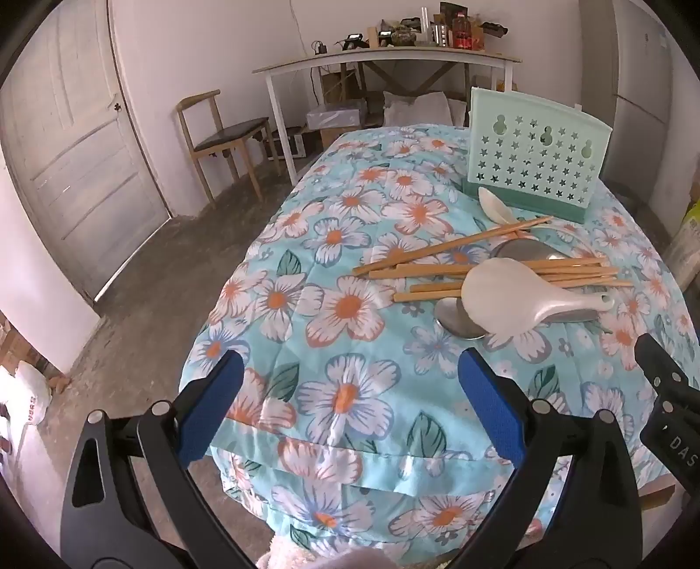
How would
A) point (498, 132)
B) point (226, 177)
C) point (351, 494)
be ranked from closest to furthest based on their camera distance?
point (351, 494) → point (498, 132) → point (226, 177)

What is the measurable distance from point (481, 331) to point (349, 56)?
1.213 metres

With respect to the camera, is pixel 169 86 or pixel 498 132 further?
pixel 169 86

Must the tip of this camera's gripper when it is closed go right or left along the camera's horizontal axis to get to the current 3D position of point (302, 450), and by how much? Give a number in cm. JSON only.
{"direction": "left", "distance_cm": 3.1}

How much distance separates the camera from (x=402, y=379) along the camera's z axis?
162 millimetres

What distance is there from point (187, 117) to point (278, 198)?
80.2 cm

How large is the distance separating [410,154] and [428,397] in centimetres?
36.2

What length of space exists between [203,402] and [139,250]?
179.5cm

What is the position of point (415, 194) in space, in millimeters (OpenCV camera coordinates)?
(74, -96, 292)

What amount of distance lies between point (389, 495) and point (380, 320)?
0.411 ft

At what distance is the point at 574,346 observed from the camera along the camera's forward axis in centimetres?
15.2

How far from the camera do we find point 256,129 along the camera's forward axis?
1.263 metres

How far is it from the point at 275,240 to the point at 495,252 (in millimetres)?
228

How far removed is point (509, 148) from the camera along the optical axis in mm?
246

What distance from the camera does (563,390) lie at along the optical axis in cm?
13.0

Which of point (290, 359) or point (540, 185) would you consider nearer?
point (290, 359)

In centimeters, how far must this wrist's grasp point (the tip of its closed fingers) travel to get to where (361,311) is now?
7.5

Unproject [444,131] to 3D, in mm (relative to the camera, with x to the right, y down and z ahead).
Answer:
(179, -283, 441)

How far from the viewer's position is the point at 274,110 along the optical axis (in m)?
1.174

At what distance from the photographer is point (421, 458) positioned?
126 mm

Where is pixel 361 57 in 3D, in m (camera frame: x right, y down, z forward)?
(0.040, -0.939, 0.861)

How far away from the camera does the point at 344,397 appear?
6.34 inches

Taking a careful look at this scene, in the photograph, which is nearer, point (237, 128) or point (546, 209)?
point (546, 209)

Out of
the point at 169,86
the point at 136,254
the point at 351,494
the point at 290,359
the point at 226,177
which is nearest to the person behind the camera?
the point at 351,494

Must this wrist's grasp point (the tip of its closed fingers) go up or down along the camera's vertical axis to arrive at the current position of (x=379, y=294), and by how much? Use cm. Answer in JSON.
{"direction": "up", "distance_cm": 2.2}

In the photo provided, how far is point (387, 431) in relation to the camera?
0.465ft

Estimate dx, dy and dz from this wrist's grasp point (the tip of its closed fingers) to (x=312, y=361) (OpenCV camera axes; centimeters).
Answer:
(-2.7, 2.3, 5.0)
